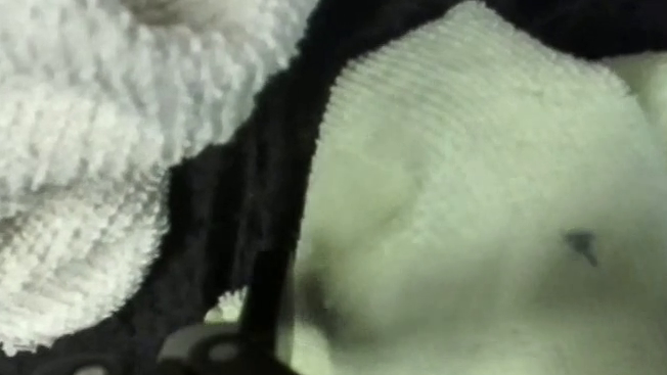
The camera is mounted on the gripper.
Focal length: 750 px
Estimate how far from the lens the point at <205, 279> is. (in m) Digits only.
0.211
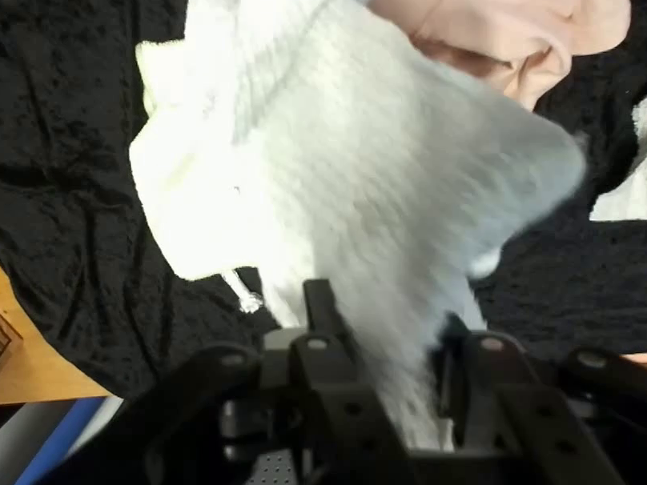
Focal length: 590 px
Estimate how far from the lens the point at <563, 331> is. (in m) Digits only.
0.530
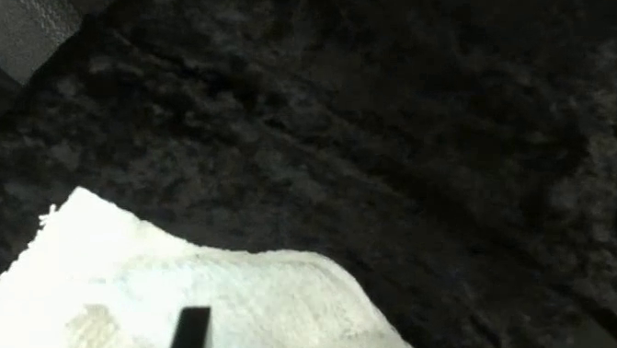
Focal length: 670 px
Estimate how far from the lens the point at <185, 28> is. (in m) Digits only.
0.217
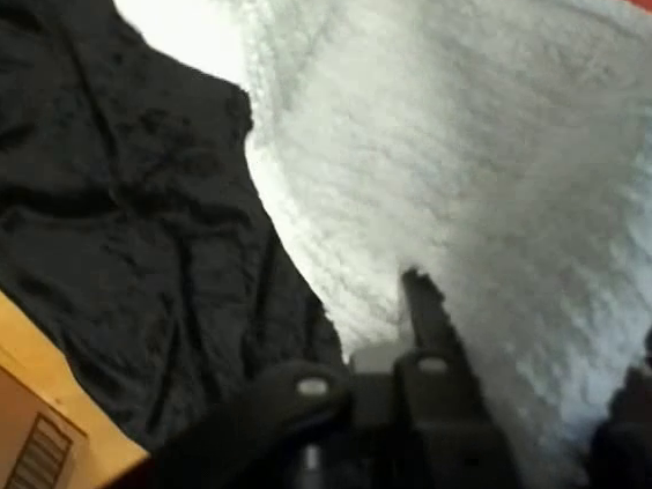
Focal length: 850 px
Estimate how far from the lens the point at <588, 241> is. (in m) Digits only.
0.127
